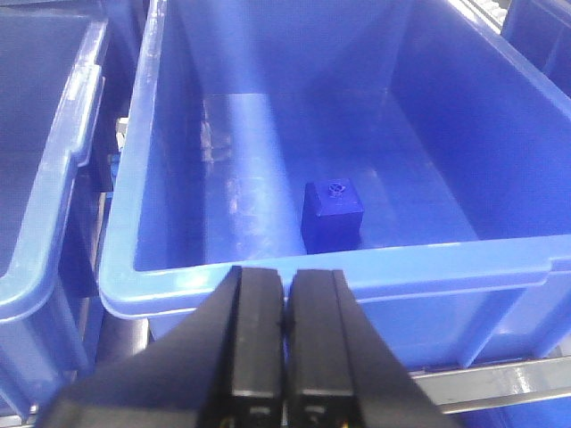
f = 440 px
[request] closest to cam between pixel (x=202, y=268) and pixel (x=189, y=41)?
[reply] pixel (x=202, y=268)
[request] Pixel (x=141, y=170) is less than 60 centimetres from camera, true? True or false?
[reply] true
[request] What's the straight distance from pixel (x=305, y=143) over to pixel (x=189, y=41)? (Unit: cm)
[reply] 21.2
[request] Given pixel (x=305, y=143) and pixel (x=547, y=160), return the one farther from the camera.
[reply] pixel (x=305, y=143)
[request] How far away from the viewer does pixel (x=45, y=63) sit? (Unit: cm)
[reply] 48.6
